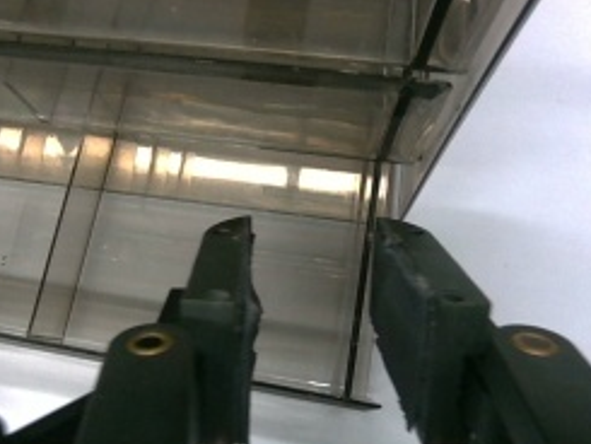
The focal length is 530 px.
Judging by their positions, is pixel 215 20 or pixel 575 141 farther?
pixel 575 141

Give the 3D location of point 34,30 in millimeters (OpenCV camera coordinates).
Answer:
(-34, -25, 66)

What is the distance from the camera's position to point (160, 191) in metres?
0.146

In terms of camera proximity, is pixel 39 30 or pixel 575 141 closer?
pixel 39 30

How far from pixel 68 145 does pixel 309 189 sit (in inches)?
2.82

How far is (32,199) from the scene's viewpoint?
5.79 inches

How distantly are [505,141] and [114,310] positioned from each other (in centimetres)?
11.7

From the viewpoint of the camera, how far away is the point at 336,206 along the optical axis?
142 mm

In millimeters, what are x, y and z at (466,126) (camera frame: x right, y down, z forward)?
(48, -27, 150)

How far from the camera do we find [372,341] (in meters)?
0.134

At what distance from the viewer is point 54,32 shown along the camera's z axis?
0.066 m

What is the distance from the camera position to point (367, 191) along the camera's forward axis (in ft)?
0.461

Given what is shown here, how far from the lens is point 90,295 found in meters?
0.139

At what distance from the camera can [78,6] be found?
6.2 centimetres

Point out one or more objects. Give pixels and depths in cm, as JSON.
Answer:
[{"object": "pulled-out bottom drawer", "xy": [121, 266], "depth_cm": 14.1}]

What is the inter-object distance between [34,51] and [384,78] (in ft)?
0.155

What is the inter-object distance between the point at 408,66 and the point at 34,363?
0.121m

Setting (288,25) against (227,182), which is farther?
(227,182)
